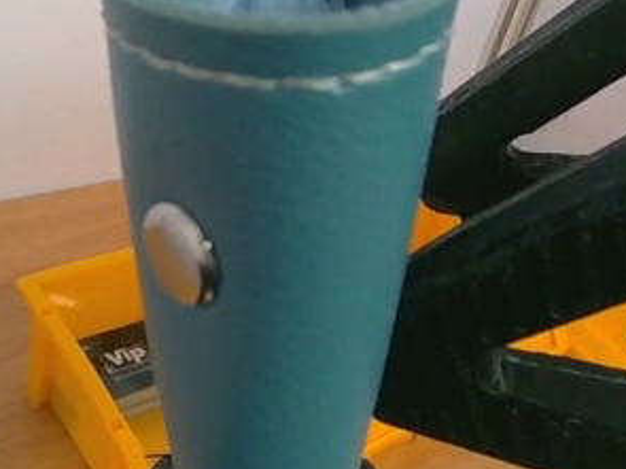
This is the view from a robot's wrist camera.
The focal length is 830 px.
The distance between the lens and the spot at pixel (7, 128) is 62.4 cm.
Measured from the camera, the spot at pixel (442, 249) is 8.3 cm away.
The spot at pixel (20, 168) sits 65.4 cm from the camera.
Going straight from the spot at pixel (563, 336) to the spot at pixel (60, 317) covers 37.4 cm.
